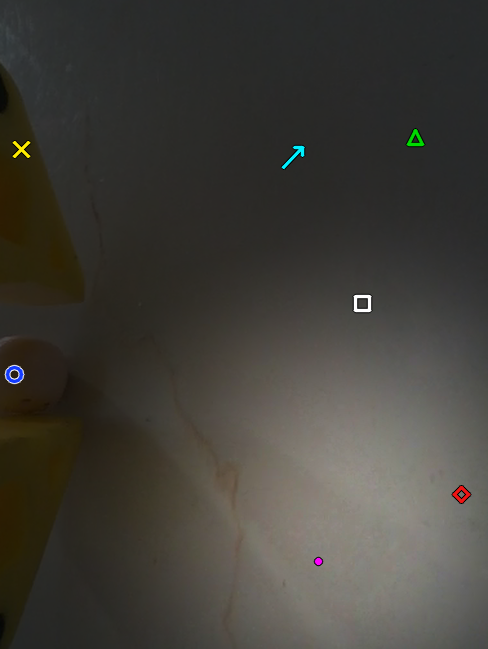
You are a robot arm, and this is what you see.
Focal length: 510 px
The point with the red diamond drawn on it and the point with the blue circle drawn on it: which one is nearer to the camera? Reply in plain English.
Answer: Pretty sure it's the point with the red diamond drawn on it.
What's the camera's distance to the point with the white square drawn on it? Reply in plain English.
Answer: The depth is 0.072 m.
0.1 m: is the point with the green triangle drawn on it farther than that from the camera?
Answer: No.
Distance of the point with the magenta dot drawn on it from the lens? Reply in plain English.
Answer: Approximately 0.068 m.
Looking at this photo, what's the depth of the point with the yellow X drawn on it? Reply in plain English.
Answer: That's 0.068 m.
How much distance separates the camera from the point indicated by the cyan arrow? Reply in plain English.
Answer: It's roughly 0.082 m from the lens.
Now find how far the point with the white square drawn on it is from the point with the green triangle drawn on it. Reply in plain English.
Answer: Roughly 0.025 m.
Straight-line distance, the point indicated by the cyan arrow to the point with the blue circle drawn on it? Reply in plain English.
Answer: Just about 0.063 m.
